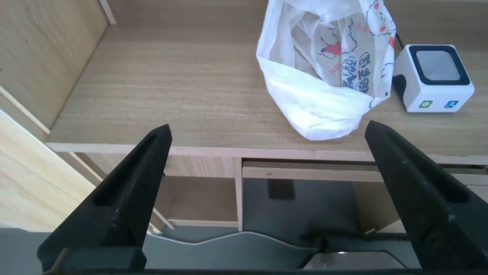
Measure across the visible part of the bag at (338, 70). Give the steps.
True size ≈ 20.9 cm
Endpoints: (262, 70), (392, 70)
Size in the image = 392 − 262 = 130 px
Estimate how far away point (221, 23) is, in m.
0.58
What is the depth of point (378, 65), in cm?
42.2
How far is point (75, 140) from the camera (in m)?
0.40
